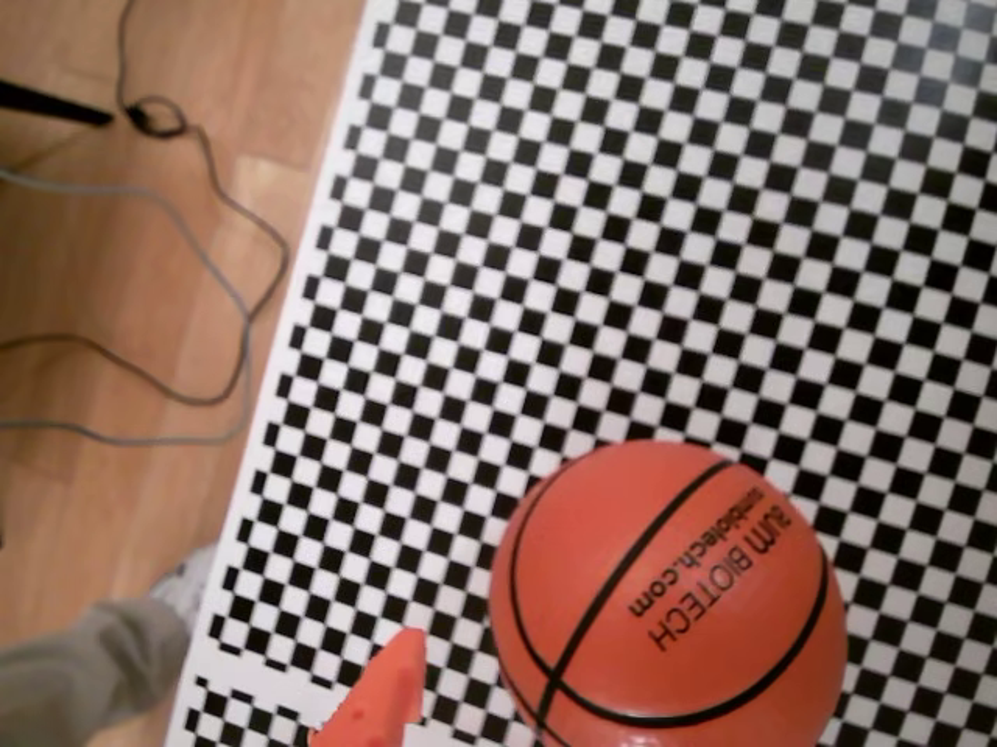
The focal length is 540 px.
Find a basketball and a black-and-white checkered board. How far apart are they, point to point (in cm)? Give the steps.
Basketball: at (665, 607), depth ≈ 7.4 cm
Black-and-white checkered board: at (701, 221), depth ≈ 13.0 cm
Difference across the image ≈ 7.4 cm
Depth difference = 13.0 − 7.4 = 5.6 cm
Total distance = √(difference across the image² + depth difference²) = √(7.4² + 5.6²) = 9.3 cm
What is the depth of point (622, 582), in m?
0.077
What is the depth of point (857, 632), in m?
0.126
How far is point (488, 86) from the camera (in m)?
0.137
